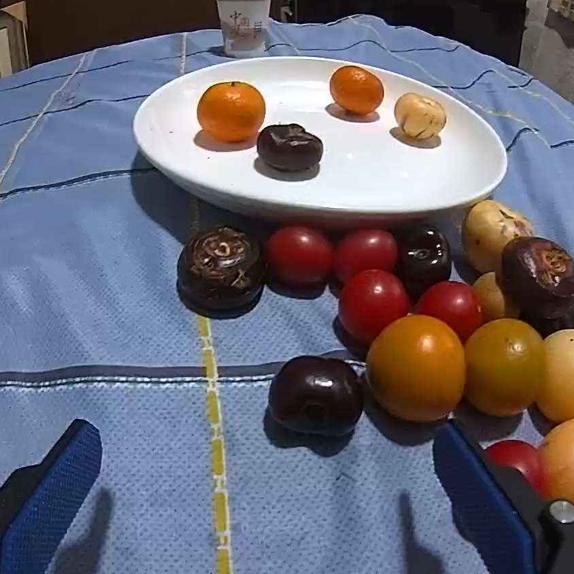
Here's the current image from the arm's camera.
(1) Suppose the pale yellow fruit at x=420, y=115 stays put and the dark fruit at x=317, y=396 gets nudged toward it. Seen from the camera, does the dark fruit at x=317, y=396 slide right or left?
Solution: Right.
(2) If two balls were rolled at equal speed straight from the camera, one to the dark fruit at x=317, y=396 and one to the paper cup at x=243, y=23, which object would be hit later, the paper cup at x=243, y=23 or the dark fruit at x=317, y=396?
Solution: The paper cup.
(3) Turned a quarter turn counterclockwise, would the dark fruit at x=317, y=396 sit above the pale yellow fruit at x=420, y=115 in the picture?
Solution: No.
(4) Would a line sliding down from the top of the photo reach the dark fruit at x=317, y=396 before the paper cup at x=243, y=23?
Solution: No.
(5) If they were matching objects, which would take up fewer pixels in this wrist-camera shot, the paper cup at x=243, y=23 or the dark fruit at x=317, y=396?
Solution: The paper cup.
